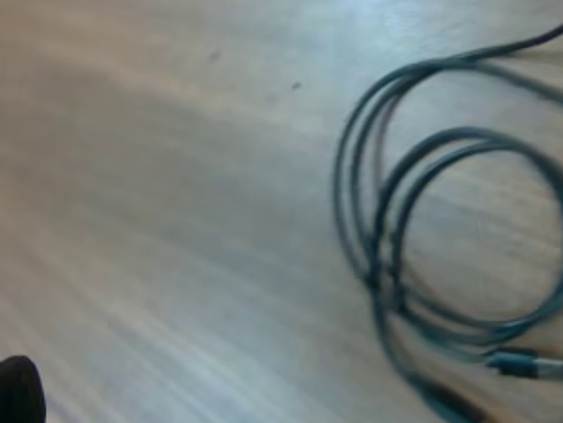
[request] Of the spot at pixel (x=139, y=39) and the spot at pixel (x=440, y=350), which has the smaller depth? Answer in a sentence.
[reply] I'd say the spot at pixel (x=440, y=350).
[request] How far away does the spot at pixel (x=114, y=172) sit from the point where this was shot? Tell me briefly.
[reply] About 42.9 centimetres.
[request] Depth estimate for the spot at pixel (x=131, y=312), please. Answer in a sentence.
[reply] It's about 42.1 centimetres away.
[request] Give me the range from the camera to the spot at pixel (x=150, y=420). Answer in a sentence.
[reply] That's 41.3 centimetres.
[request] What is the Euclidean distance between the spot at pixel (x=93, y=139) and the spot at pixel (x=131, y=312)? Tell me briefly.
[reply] Looks like 12.2 centimetres.
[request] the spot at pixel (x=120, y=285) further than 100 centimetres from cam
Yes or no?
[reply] no
